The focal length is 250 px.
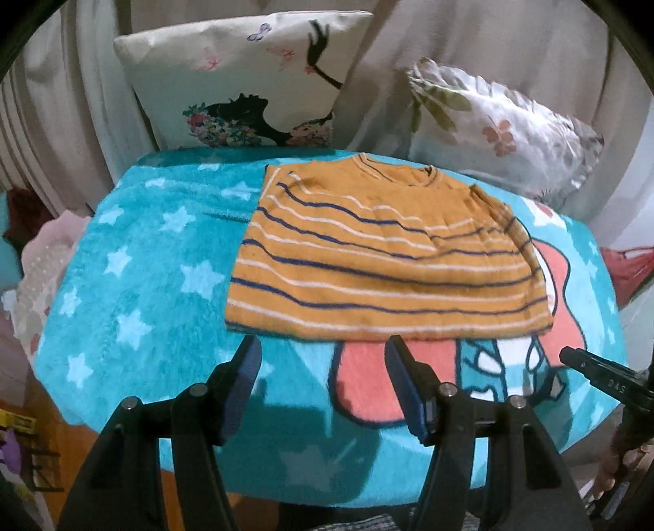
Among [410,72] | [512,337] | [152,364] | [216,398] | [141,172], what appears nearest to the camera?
[216,398]

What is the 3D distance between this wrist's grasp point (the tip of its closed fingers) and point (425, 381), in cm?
6.3

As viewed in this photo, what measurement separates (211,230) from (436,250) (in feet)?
0.928

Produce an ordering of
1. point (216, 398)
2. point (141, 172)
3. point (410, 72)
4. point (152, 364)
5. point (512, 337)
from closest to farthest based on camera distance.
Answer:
point (216, 398)
point (152, 364)
point (512, 337)
point (410, 72)
point (141, 172)

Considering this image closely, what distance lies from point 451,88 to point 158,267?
0.511 meters

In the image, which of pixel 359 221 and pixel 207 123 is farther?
pixel 207 123

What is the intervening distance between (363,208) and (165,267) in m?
0.260

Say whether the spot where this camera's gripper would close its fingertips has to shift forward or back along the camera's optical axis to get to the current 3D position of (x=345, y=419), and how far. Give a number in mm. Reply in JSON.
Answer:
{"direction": "forward", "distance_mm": 74}

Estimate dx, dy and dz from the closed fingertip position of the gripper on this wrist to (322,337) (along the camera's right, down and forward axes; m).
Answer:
(-0.001, 0.025, 0.104)

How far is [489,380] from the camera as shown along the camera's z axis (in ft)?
0.736

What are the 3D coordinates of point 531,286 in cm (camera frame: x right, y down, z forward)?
(28.3, 1.7, 25.4)

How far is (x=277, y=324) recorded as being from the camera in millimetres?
229

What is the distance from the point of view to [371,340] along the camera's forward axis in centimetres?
24.6

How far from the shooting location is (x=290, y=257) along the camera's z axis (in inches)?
9.93

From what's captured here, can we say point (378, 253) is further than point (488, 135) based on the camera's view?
No

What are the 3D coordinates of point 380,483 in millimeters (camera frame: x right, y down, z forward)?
(53, 196, 169)

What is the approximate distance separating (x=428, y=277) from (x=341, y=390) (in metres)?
0.142

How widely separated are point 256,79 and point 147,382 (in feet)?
1.293

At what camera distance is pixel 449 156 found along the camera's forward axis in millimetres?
397

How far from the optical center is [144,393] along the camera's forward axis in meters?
0.196

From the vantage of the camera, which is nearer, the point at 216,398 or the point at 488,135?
the point at 216,398

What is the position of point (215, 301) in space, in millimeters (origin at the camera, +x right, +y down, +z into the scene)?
(-120, 31, 260)

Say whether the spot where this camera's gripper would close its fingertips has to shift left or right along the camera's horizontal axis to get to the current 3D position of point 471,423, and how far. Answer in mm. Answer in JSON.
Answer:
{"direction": "right", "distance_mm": 44}

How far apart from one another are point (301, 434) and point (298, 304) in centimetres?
12.4

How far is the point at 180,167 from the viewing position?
383mm

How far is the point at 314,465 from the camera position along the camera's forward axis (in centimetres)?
17.9

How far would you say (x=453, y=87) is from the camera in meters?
0.281
